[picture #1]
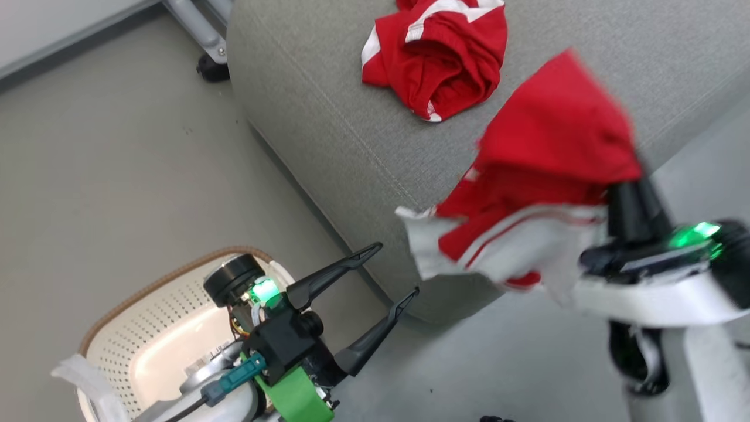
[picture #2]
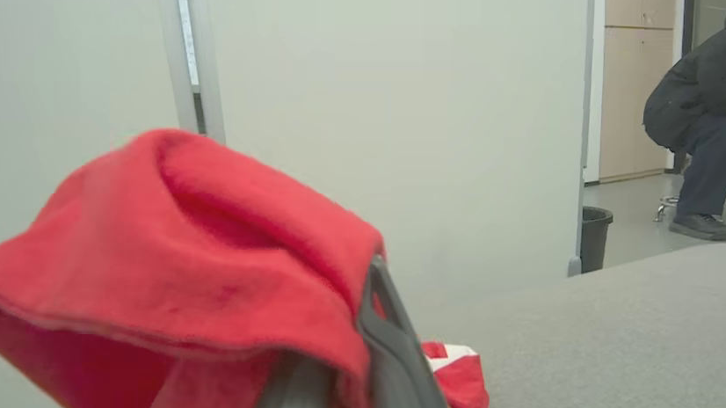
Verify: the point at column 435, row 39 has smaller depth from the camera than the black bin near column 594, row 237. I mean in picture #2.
Yes

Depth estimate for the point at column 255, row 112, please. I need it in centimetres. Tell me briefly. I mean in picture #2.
Roughly 86 cm.

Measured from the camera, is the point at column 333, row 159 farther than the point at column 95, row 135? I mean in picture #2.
Yes

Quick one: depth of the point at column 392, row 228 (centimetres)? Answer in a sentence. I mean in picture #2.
It's about 102 cm away.

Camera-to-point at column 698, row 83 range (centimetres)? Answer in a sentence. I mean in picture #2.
That's 217 cm.

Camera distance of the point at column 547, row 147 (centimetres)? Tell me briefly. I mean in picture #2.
Somewhere near 119 cm.

